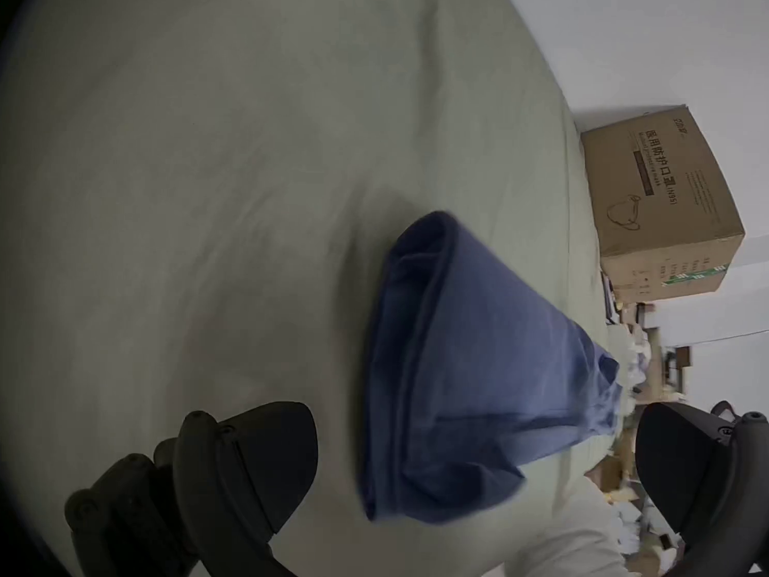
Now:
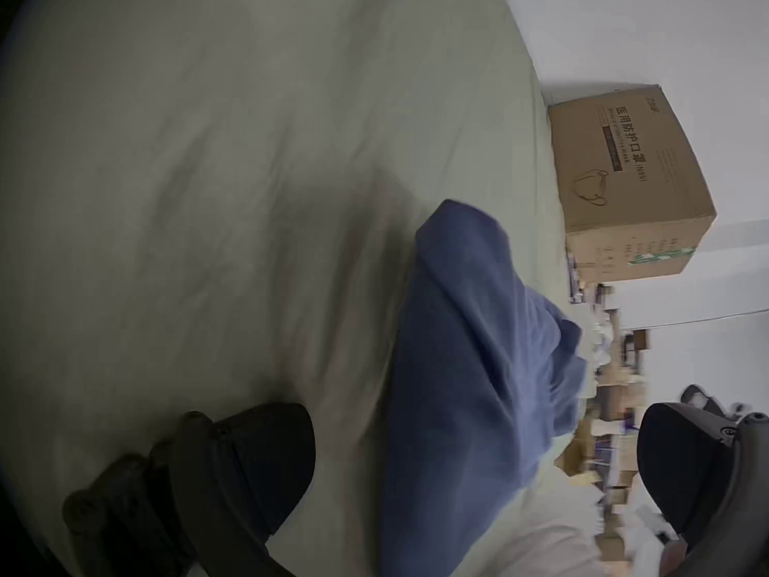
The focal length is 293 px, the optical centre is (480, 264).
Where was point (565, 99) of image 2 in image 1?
[597, 125]
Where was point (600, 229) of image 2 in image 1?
[634, 253]
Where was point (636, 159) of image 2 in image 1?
[666, 182]
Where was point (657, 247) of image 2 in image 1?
[691, 267]
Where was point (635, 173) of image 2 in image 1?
[666, 196]
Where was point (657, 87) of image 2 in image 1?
[685, 107]
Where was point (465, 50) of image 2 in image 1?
[503, 112]
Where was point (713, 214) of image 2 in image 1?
[742, 233]
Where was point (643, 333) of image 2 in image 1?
[687, 350]
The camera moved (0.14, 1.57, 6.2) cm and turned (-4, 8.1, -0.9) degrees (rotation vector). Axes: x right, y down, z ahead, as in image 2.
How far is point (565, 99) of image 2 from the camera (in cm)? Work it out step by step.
Match in image 1: (597, 125)
Lens distortion: too large to triangulate
Depth by eye ≈ 103.5 cm
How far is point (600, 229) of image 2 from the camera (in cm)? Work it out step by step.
Match in image 1: (634, 253)
Lens distortion: too large to triangulate
Depth by eye ≈ 81.9 cm
